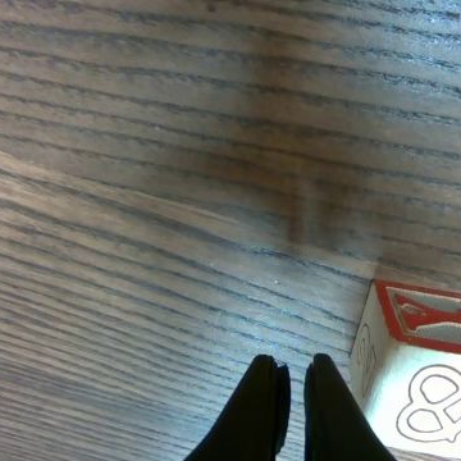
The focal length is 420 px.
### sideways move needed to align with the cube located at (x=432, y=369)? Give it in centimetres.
right 3

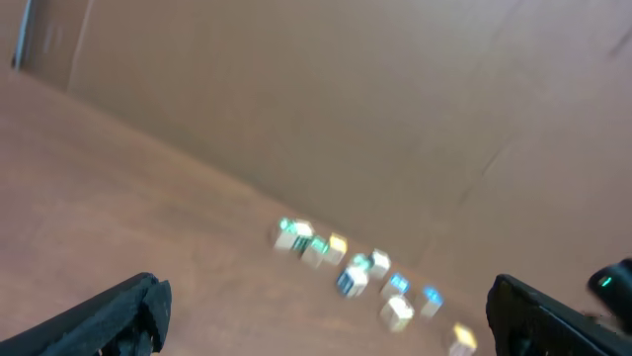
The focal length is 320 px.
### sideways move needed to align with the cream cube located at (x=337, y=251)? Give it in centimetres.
right 3

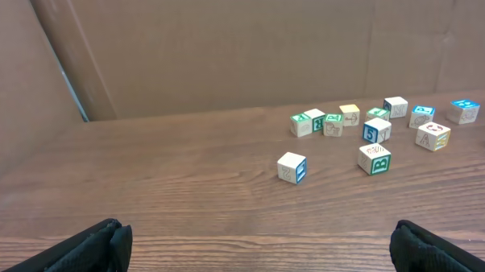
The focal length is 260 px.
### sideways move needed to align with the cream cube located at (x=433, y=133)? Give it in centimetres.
right 27

